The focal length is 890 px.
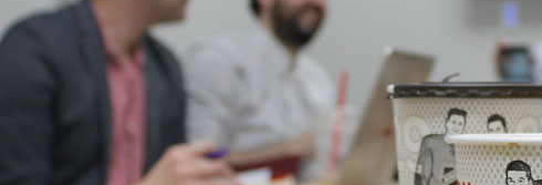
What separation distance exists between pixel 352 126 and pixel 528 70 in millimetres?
1016

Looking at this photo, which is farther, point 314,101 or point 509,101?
point 314,101

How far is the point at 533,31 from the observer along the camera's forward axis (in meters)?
3.38

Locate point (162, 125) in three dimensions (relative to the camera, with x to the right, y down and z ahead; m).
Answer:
(-0.22, 0.07, 1.83)

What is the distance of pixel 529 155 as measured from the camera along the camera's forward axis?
408 millimetres

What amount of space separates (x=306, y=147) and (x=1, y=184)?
685mm

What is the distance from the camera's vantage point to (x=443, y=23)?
3.47 metres

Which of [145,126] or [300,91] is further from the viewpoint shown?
[300,91]

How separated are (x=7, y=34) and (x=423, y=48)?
6.97 ft

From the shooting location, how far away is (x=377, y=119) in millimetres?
943

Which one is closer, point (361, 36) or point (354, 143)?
point (354, 143)

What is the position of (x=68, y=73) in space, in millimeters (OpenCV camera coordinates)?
(-356, -33, 1603)

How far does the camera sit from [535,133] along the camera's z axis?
1.57 feet

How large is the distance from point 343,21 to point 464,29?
497 millimetres

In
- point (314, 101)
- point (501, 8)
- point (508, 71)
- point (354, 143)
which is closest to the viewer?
point (354, 143)

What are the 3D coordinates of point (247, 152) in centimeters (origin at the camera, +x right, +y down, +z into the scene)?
(-6, 16, 245)

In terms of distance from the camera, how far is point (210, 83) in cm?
263

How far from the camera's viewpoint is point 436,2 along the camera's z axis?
3.49 metres

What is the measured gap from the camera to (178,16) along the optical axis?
2.05 metres

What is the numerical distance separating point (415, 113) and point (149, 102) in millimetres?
1322

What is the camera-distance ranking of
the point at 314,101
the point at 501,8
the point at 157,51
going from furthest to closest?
the point at 501,8, the point at 314,101, the point at 157,51

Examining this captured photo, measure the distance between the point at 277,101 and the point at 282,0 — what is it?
413 mm

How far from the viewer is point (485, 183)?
426mm
